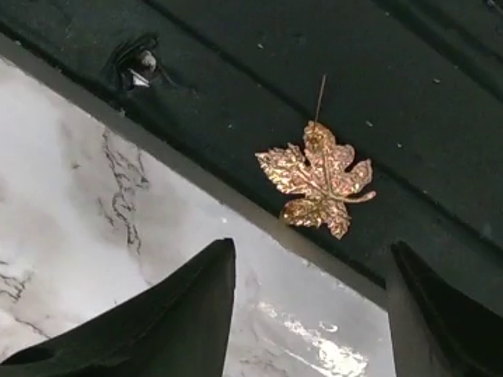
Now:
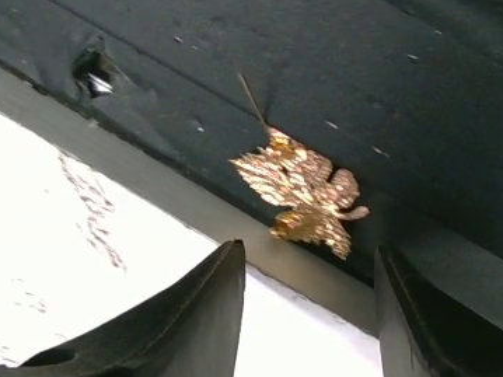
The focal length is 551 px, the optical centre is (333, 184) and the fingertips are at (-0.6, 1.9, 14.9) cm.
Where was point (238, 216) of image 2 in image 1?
[249, 203]
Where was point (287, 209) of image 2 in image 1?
[298, 197]
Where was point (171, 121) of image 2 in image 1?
[202, 116]
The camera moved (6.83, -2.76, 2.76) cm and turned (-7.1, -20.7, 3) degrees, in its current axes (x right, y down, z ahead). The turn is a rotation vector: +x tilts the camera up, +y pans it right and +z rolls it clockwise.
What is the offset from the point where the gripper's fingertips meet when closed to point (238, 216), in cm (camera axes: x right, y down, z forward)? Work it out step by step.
In image 1: (249, 203)
Lens distortion: small
Corrected for the turn = (249, 203) rotated by (7.1, 20.7, -3) degrees = (450, 133)
Parallax in x = 450 - 238 = 212 px
Pixels from centre = 450 - 333 = 117 px
Depth = (focal length × move right - pixels from centre × move ahead) / parallax = (551 × 6.83 - 117 × 2.76) / 212 = (3763.33 - 322.92) / 212 = 3440.41 / 212 = 16.2 cm
Right of the camera = (x - centre x) × depth / focal length = (238 - 333) × 16.2 / 551 = -2.8 cm
Down from the camera = (y - centre y) × depth / focal length = (216 - 184) × 16.2 / 551 = 0.9 cm
From the fingertips = (right, down, depth) - fingertips = (-2.8, 0.9, 16.2) - (-0.6, 1.9, 14.9) = (-2.2, -1.0, 1.3) cm
Between the fingers? no
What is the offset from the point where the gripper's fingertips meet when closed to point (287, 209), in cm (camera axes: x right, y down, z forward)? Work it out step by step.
In image 1: (298, 197)
Lens distortion: small
Corrected for the turn = (298, 197) rotated by (7.1, 20.7, -3) degrees = (502, 123)
Parallax in x = 502 - 287 = 215 px
Pixels from centre = 502 - 333 = 169 px
Depth = (focal length × move right - pixels from centre × move ahead) / parallax = (551 × 6.83 - 169 × 2.76) / 215 = (3763.33 - 466.44) / 215 = 3296.89 / 215 = 15.3 cm
Right of the camera = (x - centre x) × depth / focal length = (287 - 333) × 15.3 / 551 = -1.3 cm
Down from the camera = (y - centre y) × depth / focal length = (209 - 184) × 15.3 / 551 = 0.7 cm
From the fingertips = (right, down, depth) - fingertips = (-1.3, 0.7, 15.3) - (-0.6, 1.9, 14.9) = (-0.7, -1.2, 0.4) cm
Between the fingers? maybe
